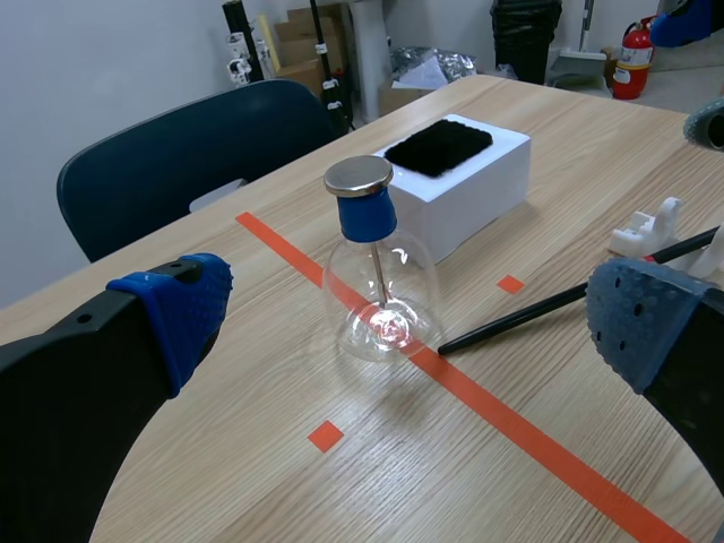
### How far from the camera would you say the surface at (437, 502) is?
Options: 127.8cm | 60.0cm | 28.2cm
28.2cm

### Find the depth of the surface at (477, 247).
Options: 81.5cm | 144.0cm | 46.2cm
46.2cm

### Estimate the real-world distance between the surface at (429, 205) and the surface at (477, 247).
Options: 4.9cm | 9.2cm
9.2cm

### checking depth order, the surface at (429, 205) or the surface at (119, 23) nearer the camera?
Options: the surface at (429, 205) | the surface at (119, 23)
the surface at (429, 205)

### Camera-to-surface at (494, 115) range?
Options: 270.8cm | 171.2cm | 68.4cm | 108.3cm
68.4cm

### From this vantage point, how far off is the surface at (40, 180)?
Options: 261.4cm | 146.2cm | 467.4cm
146.2cm

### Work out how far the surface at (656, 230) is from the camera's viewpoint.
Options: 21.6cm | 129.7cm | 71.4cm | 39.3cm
39.3cm

